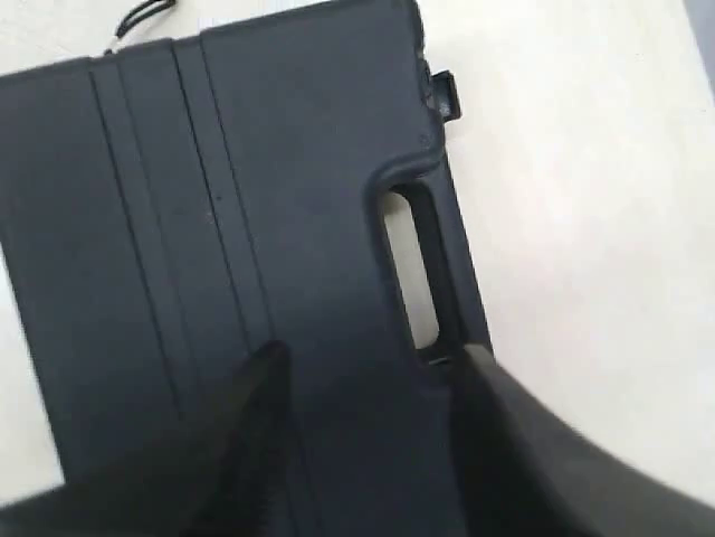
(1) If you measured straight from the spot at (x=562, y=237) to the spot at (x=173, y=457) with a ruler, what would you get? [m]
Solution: 0.339
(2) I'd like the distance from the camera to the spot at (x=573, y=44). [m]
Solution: 0.371
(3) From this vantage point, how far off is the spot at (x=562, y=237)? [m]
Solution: 0.369
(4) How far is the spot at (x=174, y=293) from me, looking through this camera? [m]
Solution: 0.257
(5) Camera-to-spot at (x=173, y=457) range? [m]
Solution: 0.071
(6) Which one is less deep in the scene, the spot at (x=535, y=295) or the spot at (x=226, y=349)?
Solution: spot at (x=226, y=349)
